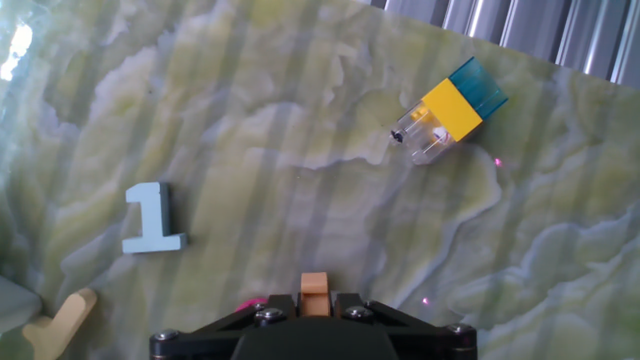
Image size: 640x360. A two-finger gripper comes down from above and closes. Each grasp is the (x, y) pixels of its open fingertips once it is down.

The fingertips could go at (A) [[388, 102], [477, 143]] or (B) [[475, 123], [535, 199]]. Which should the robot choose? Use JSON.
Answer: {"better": "A", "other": "finger_hits_object"}

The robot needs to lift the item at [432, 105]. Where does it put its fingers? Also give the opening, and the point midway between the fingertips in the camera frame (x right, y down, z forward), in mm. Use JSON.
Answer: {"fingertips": [[410, 82], [465, 151]], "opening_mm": 55, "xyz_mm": [71, -36, 280]}

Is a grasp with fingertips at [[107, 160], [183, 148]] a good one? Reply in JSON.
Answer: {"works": false, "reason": "misses"}

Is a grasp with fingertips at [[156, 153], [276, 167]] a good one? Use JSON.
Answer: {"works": false, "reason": "misses"}

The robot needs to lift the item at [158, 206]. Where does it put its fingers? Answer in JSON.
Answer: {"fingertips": [[145, 165], [170, 268]]}

